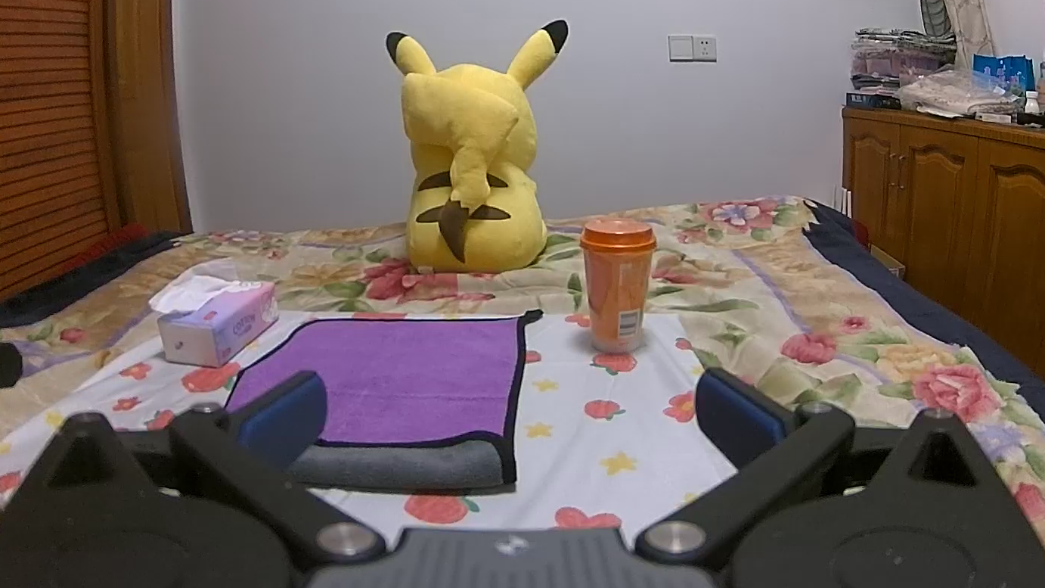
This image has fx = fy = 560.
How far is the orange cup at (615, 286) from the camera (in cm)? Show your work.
True size ~ 6.5 cm
Opposite edges: (586, 286), (647, 286)
Apparent size = 647 - 586 = 61 px
Depth = focal length * true size / apparent size = 560 * 6.5 / 61 = 59.7 cm
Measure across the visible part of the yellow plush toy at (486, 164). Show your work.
True size ~ 35.2 cm
Opposite edges: (479, 66), (494, 272)
Apparent size = sqrt((494 - 479)**2 + (272 - 66)**2) = 207 px
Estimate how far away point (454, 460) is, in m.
0.388
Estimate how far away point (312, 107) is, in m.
1.905
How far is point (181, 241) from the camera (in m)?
1.103
